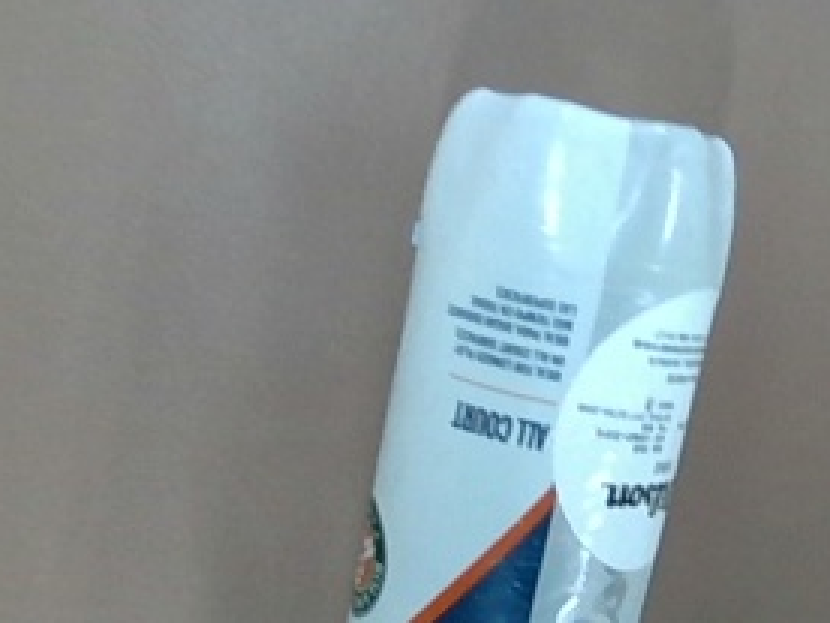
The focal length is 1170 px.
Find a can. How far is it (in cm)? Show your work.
Position in the image: (533, 549)
Edge pixels: (370, 511), (646, 572)
Size in pixels = √((646 − 370)² + (572 − 511)²) = 283 px
Real size ≈ 6.8 cm
Distance from the camera = focal length × real size ÷ size in pixels = 1170 × 6.8 ÷ 283 = 28.1 cm
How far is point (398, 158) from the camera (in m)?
0.316
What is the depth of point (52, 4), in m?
0.302
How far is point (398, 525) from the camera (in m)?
0.278
